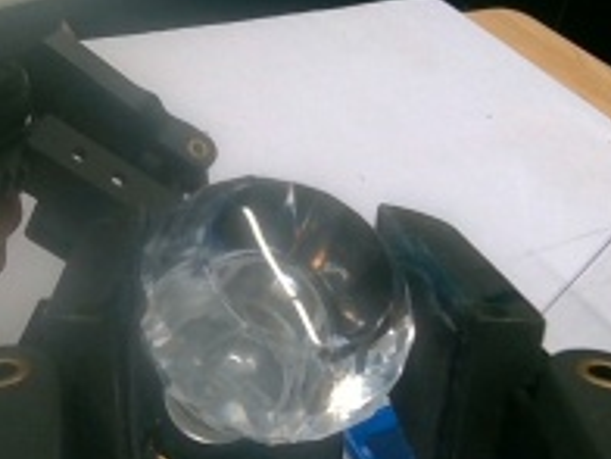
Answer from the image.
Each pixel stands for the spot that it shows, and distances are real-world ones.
### Estimate the distance that separates pixel [428, 266] and pixel [500, 157].
~0.359 m

### Estimate the distance that separates pixel [378, 345] and pixel [462, 182].
~0.332 m

### Estimate the distance that separates pixel [484, 179] and pixel [188, 370].
~0.354 m

### So how far away from us is pixel [188, 370] in this picture?
Roughly 0.078 m.

### how about pixel [484, 179], is it farther than 0.2 m from the camera
Yes

### between pixel [428, 266] and pixel [500, 157] which is further from camera
The farther one is pixel [500, 157].

### What's the camera's distance to pixel [462, 182]?
It's about 0.405 m away.

